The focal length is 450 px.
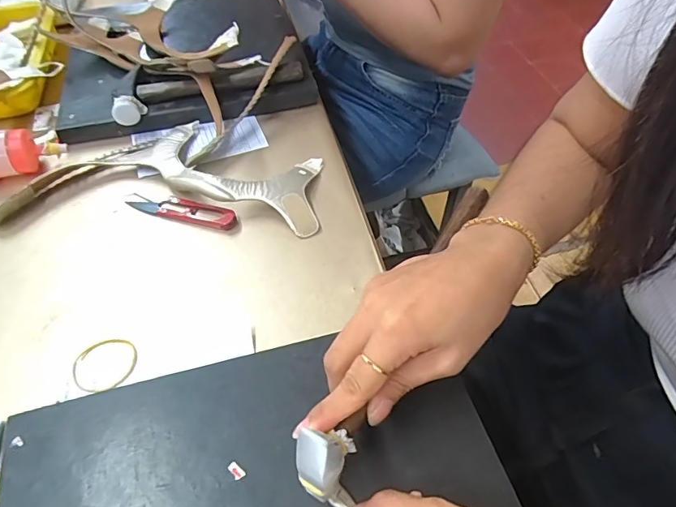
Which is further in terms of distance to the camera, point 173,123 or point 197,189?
point 173,123

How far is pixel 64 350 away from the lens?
0.360 meters

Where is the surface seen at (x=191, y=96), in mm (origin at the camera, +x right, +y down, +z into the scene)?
(-169, -182, 524)

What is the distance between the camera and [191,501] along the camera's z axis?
0.907ft

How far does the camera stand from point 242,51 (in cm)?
54.5

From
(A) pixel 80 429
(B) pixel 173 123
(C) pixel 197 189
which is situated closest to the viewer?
(A) pixel 80 429

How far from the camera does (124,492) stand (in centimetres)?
28.0

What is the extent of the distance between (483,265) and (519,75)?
2052 mm

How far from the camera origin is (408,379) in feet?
0.866

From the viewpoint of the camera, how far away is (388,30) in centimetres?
53.6

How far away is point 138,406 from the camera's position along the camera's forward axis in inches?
12.27

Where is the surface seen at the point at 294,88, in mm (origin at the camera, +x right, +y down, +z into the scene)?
(-51, -197, 541)

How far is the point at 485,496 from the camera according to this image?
0.275 metres

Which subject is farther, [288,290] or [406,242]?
[406,242]

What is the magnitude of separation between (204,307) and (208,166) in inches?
7.17

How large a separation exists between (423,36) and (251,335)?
39.2 cm

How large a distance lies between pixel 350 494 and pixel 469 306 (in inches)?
5.29

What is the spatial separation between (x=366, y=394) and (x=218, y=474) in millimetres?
116

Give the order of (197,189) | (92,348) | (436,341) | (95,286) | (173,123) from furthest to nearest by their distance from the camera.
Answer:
1. (173,123)
2. (197,189)
3. (95,286)
4. (92,348)
5. (436,341)

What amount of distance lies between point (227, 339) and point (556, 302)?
0.980ft

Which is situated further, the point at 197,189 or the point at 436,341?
the point at 197,189

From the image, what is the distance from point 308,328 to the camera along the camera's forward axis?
0.375 metres

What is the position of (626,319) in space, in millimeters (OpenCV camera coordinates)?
(237, 54, 372)
